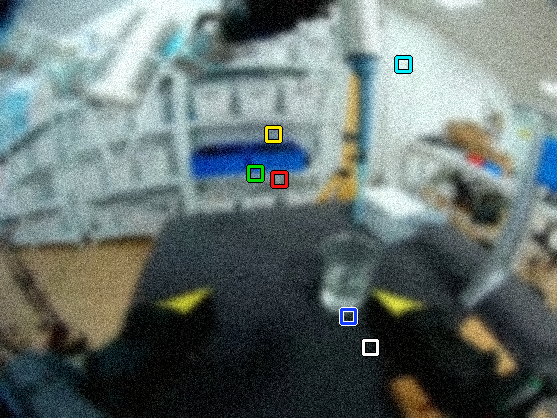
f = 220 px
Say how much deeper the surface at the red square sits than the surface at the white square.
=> The surface at the red square is farther by 1.95 m.
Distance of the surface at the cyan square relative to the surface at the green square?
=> I get 2.28 m.
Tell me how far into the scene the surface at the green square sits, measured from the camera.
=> About 1.58 m.
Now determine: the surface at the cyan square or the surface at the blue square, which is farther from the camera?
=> The more distant is the surface at the cyan square.
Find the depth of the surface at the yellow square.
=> It's about 2.05 m away.
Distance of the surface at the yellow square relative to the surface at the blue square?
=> I get 2.01 m.
